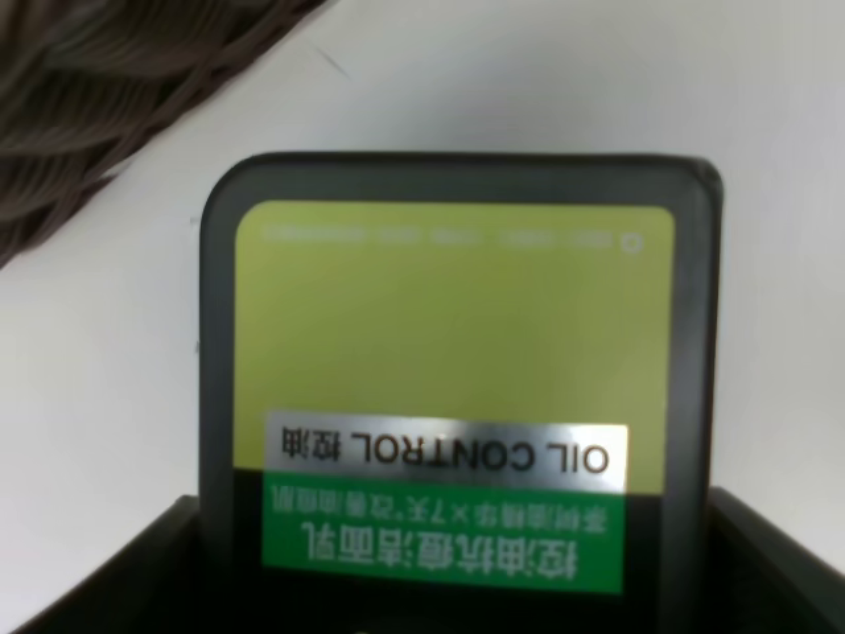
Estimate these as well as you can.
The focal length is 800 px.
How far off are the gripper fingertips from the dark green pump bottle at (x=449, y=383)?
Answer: That's about 39 mm.
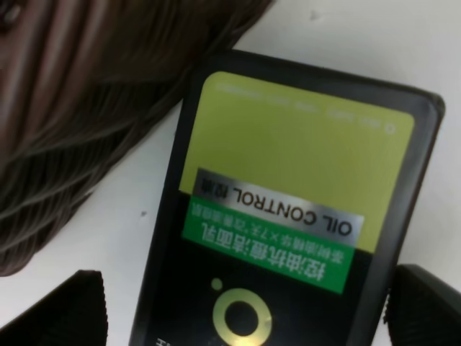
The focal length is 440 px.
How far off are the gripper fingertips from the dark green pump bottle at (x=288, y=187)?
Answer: That's about 35 mm.
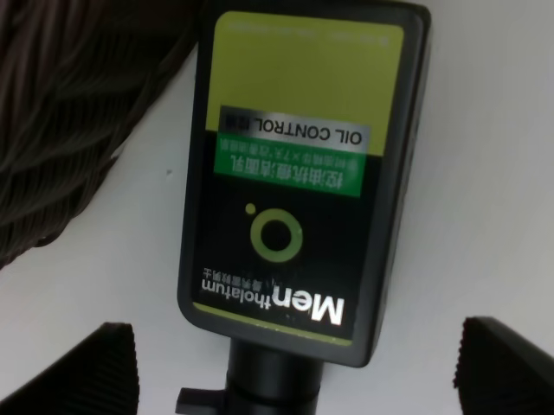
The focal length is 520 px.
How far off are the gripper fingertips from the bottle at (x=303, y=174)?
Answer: That's about 44 mm.
